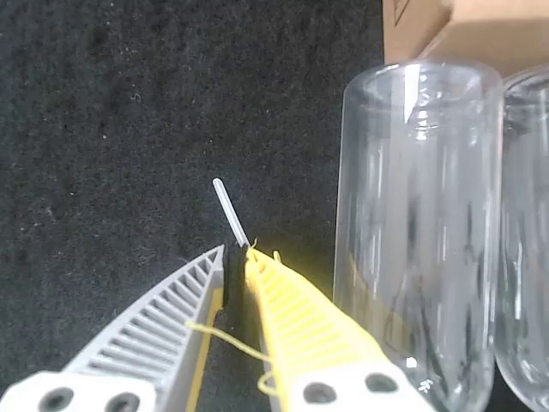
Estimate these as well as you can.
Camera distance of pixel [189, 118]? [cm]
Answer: 13.7 centimeters
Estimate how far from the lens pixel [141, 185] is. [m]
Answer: 0.136 meters
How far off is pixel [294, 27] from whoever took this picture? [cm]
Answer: 13.7 centimeters
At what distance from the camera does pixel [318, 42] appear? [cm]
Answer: 13.6 centimeters
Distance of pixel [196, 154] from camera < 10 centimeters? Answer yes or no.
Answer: No
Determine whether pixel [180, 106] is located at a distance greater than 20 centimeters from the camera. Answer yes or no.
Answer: No
